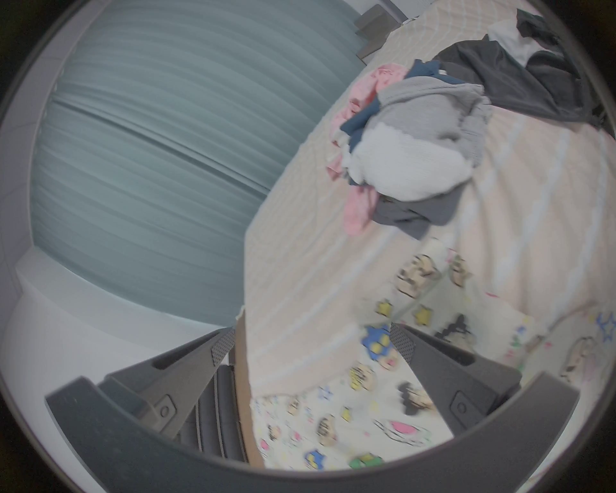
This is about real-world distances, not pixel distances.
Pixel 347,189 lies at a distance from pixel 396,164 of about 19.5 centimeters.
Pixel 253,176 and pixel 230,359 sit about 186.8 centimeters from each other.
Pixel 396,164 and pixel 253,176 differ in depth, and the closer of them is pixel 396,164.
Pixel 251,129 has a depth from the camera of 90.8 centimeters.
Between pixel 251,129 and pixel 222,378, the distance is 216.7 centimeters.
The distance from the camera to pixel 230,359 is 152.2 centimeters.
